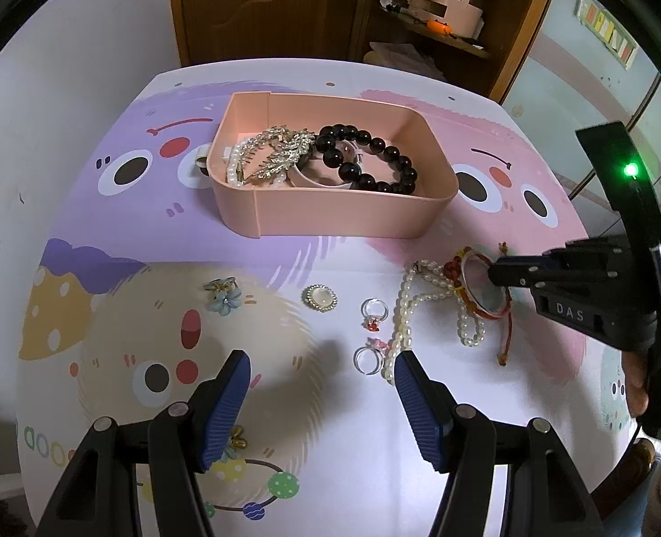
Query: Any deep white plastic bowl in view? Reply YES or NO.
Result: NO
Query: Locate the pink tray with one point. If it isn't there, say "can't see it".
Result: (343, 215)
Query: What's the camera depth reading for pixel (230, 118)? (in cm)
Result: 20.1 centimetres
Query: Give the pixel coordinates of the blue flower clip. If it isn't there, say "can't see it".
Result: (224, 295)
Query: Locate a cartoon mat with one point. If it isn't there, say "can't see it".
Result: (140, 205)
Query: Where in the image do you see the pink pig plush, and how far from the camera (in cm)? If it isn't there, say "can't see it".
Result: can't see it
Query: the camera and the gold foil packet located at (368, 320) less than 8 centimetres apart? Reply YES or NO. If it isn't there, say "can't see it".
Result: can't see it
